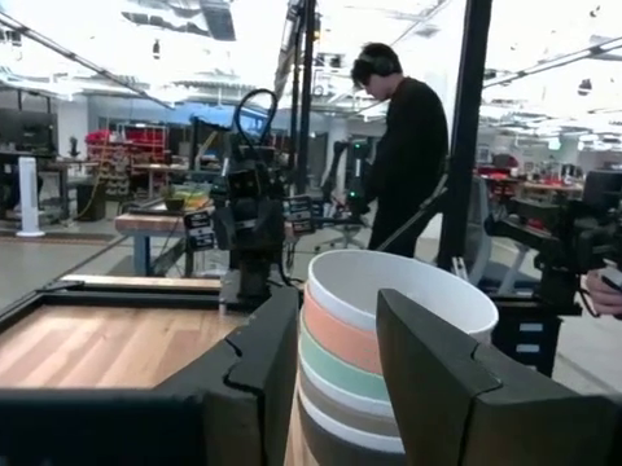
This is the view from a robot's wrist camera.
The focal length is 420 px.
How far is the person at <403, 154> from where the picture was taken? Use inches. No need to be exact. The person at <403, 154> sits about 74 in away.
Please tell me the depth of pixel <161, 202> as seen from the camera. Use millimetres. 2246 mm from the camera.
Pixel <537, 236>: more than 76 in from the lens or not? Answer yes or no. no
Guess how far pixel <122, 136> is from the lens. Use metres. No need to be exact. Its depth is about 5.42 m.
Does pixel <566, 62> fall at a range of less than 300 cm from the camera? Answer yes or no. no
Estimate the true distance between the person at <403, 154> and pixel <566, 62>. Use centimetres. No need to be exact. 415 cm
